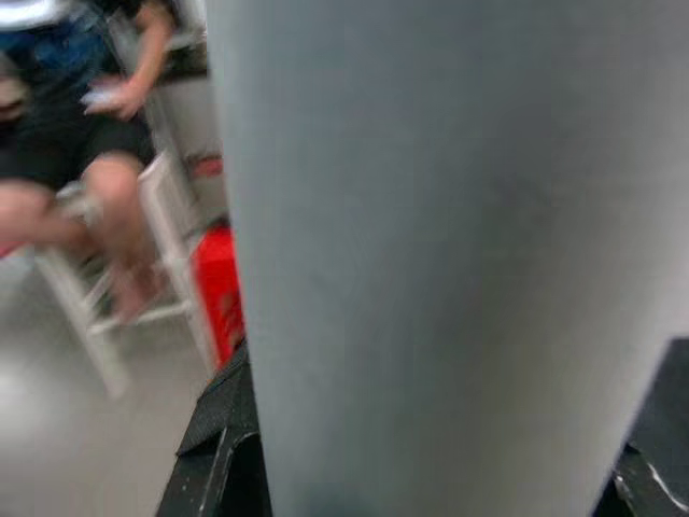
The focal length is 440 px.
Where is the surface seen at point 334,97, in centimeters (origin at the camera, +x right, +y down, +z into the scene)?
(-0.1, -1.5, 4.0)

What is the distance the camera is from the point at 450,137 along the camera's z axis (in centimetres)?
3.9

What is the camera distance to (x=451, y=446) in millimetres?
53

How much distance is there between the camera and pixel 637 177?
4.0cm

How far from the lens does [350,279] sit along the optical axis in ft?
0.152

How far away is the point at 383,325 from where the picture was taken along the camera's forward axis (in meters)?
0.047

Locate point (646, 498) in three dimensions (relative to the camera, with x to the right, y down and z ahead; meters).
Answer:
(0.041, 0.033, 0.059)

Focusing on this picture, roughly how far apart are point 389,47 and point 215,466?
57mm

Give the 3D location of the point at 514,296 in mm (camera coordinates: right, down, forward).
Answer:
(17, 4, 44)

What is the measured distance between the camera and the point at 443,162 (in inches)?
1.56

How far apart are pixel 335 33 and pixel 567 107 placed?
21 mm

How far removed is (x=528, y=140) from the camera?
3.8cm

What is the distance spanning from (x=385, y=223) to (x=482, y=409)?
2.5 cm

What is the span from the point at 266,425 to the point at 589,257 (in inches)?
1.76

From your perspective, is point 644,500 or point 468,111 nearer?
point 468,111

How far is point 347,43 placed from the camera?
0.125 ft

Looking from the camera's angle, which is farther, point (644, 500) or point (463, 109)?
point (644, 500)

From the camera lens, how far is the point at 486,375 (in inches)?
1.88

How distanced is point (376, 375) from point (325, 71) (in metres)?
0.033
